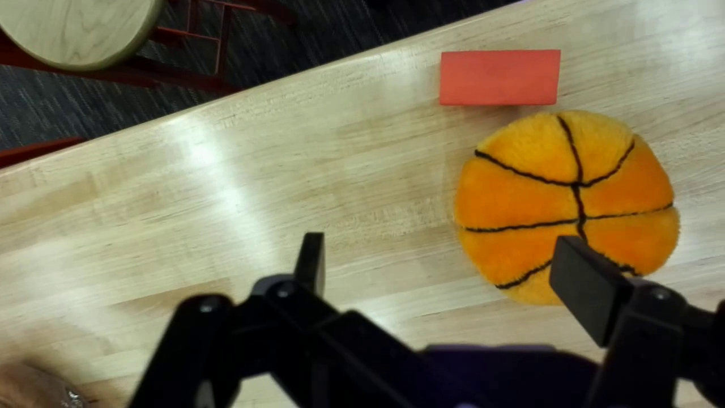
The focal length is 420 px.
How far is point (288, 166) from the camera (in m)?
0.367
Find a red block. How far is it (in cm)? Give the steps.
Position in the image: (500, 77)
Opposite edges: (440, 77), (558, 77)
Apparent size = 558 - 440 = 118 px
Physical size ≈ 8.0 cm
Distance from the camera = focal length · physical size / apparent size = 420 · 8.0 / 118 = 28.5 cm
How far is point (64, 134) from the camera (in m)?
1.427
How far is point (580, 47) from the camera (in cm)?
31.6
